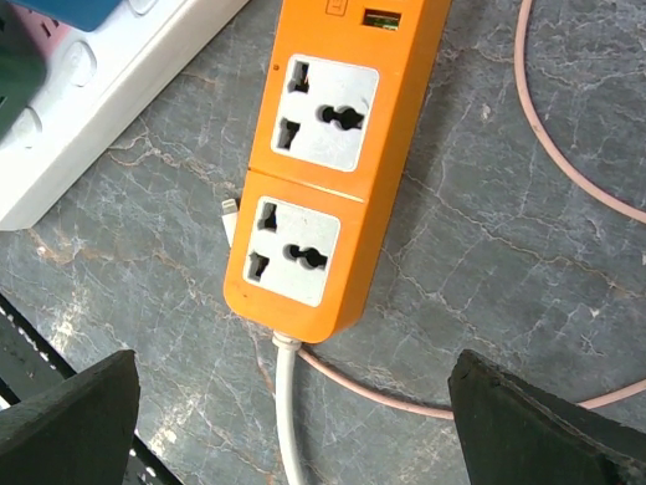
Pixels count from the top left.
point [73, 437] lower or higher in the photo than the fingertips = lower
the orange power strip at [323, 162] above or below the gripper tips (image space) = above
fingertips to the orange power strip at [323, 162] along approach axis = 2.9 in
